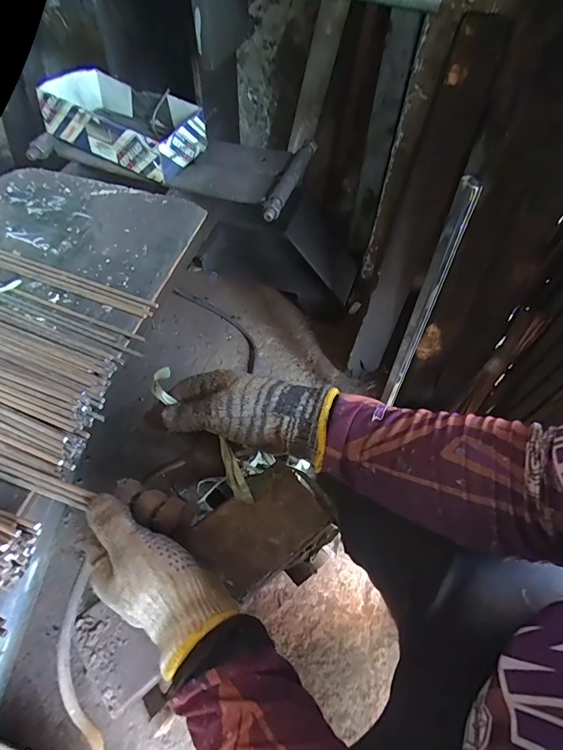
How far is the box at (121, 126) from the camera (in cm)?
64.0
